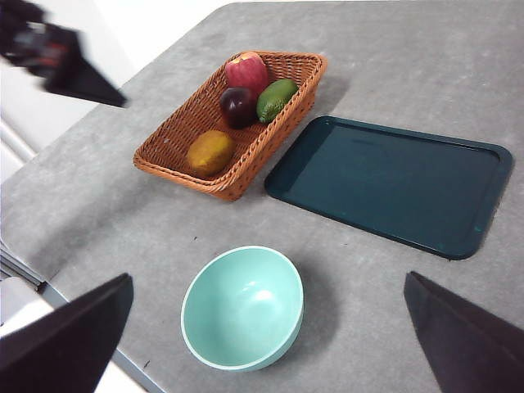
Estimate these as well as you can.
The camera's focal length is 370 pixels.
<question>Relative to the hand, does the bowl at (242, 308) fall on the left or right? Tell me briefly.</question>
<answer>Left, as far as I can tell.</answer>
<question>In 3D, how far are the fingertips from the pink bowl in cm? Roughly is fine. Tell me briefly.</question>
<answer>I can't spot any pink bowl.</answer>
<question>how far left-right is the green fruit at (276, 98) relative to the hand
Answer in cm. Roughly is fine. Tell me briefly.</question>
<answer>1 cm to the right, approximately.</answer>
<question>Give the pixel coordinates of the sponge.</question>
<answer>I can't tell, because I don't see any sponge.</answer>
